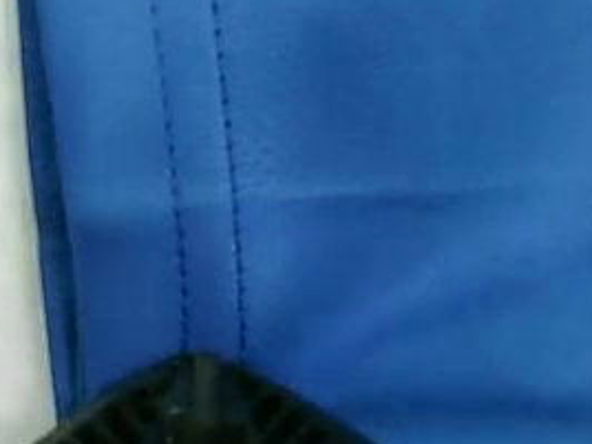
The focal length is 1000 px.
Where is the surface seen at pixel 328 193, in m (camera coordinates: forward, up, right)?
(0.118, 0.003, 0.004)

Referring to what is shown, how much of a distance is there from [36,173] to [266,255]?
0.030 meters

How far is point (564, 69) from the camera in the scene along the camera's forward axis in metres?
0.117

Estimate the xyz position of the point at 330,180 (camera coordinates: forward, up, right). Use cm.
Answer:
(11.8, 0.5, 0.4)

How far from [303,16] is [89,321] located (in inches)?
1.76

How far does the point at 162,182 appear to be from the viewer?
0.387 feet

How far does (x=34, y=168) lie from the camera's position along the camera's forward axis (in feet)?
0.400

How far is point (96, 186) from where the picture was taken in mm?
118

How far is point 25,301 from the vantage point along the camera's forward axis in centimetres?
12.6

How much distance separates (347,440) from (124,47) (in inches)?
2.03

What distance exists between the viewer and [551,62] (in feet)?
0.383

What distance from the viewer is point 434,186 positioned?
0.118 metres

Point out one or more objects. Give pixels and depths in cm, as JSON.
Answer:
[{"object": "blue shirt", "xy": [489, 155], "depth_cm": 11.8}]

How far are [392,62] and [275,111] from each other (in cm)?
1.5

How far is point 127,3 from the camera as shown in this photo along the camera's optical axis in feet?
0.381
